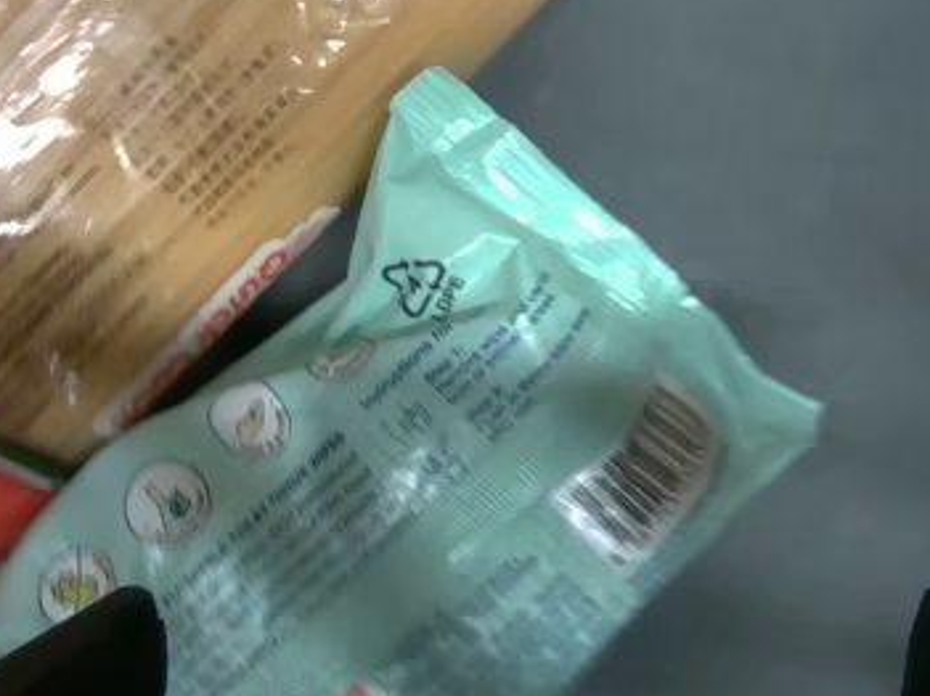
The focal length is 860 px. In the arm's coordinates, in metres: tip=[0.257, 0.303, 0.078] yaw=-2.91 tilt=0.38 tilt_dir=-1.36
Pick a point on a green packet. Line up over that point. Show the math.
Green packet: at (419, 501)
Where the gripper would land: (512, 538)
Error right in the picture ≈ -0.014 m
Error up in the picture ≈ 0.005 m
Picture right, in the arm's axes = (cos(yaw), sin(yaw)) = (cos(-2.91), sin(-2.91)) = (-0.973, -0.230)
Picture up, in the arm's axes = (-sin(yaw), cos(yaw)) = (0.230, -0.973)
Move = error right · picture right + error up · picture up = -0.014 · (-0.973, -0.230) + 0.005 · (0.230, -0.973) = (0.015, -0.002) m
Target = tip + move = (0.257, 0.303) + (0.015, -0.002) = (0.272, 0.301) m
Distance to move = √(0.015² + (-0.002)²) = 0.015 m
Already lined up (within 0.02 m)? 0.015 < 0.02, so yes
